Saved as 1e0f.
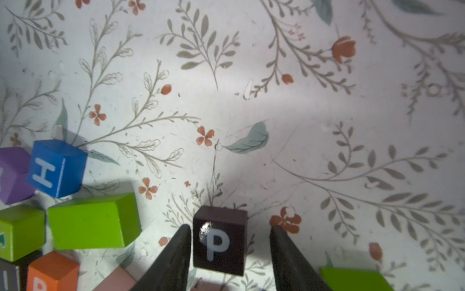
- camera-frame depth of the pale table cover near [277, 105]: 9.5 cm
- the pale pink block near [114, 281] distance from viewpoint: 11.3 cm
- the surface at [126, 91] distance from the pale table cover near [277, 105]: 10.2 cm
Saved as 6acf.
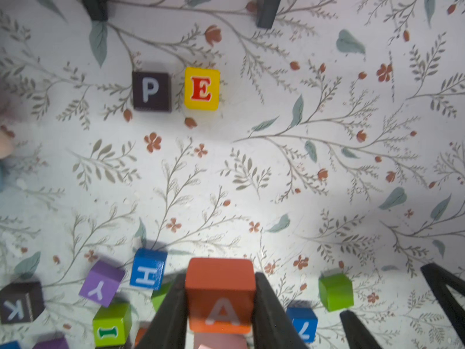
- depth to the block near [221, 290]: 8.1 cm
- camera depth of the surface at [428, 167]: 22.2 cm
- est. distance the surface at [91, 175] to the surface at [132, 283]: 10.4 cm
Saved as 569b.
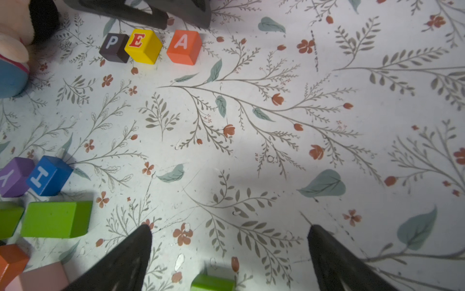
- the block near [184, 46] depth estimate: 17.6 cm
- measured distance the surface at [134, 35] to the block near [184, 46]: 6.8 cm
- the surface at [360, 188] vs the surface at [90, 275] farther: The surface at [360, 188]
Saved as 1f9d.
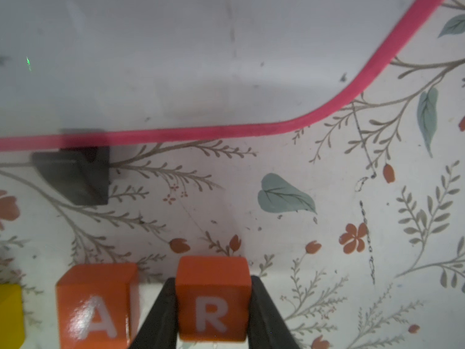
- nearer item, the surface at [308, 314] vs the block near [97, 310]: The block near [97, 310]
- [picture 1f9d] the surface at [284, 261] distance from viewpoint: 11.2 cm
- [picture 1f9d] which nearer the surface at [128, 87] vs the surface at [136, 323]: The surface at [128, 87]
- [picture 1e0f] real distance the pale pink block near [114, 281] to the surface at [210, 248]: 8.4 cm
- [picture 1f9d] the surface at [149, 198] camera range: 9.7 cm
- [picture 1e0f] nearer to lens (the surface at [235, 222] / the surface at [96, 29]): The surface at [235, 222]
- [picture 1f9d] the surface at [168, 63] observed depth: 5.9 cm
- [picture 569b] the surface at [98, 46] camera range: 22.9 cm
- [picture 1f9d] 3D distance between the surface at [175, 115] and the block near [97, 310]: 8.0 cm
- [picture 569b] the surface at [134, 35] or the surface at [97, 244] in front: The surface at [97, 244]
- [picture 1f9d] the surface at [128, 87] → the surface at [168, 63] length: 1.5 cm
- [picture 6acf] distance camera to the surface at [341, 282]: 21.9 cm
